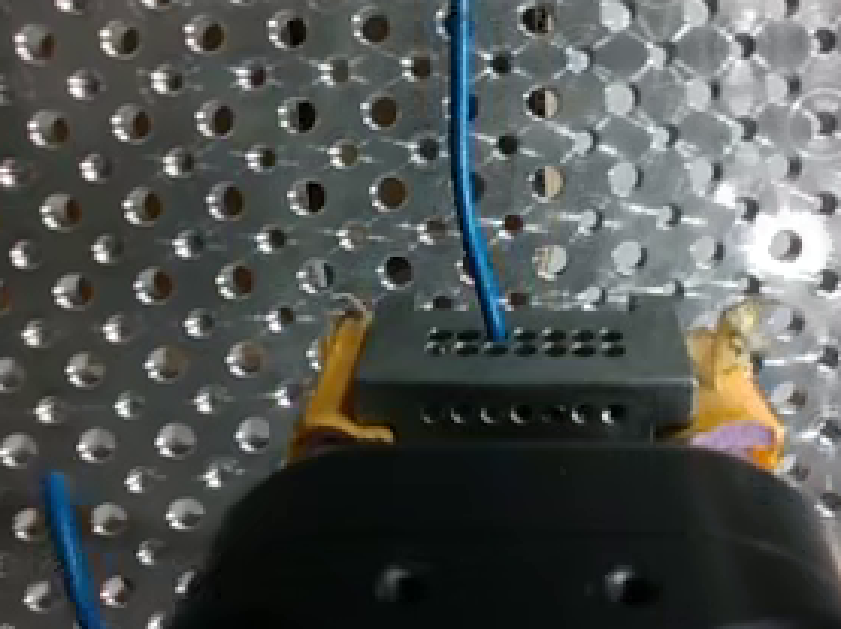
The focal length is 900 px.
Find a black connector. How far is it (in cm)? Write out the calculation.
Pixel: (488, 397)
Opposite edges: (355, 370), (691, 370)
Apparent size = 691 - 355 = 336 px
True size ≈ 4.2 cm
Distance from the camera = focal length · true size / apparent size = 900 · 4.2 / 336 = 11.2 cm
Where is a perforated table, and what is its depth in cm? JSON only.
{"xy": [110, 152], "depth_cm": 22.2}
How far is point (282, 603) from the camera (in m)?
0.071
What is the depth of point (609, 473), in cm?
8.4
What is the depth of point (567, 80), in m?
0.225
